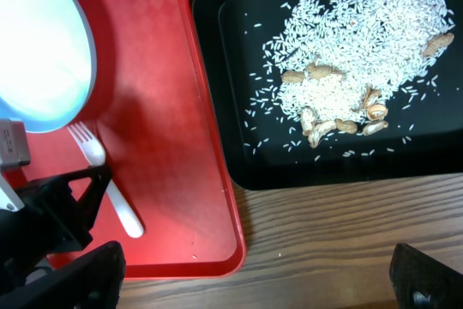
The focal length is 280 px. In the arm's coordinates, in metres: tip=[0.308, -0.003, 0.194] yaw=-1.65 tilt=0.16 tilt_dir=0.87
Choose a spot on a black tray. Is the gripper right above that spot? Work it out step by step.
Black tray: at (462, 142)
Spot straight below the gripper: (284, 124)
Error right in the image ≈ 0.167 m
Error up in the image ≈ -0.010 m
Image right, in the arm's axes = (cos(yaw), sin(yaw)) = (cos(-1.65), sin(-1.65)) = (-0.079, -0.997)
Image up, in the arm's axes = (-sin(yaw), cos(yaw)) = (0.997, -0.079)
Move = error right × image right + error up × image up = 0.167 × (-0.079, -0.997) + (-0.010) × (0.997, -0.079) = (-0.023, -0.166) m
Target = tip + move = (0.308, -0.003) + (-0.023, -0.166) = (0.285, -0.169) m
Distance to move = √((-0.023)² + (-0.166)²) = 0.168 m
Lined up (within 0.02 m)? 0.168 ≥ 0.02, so no
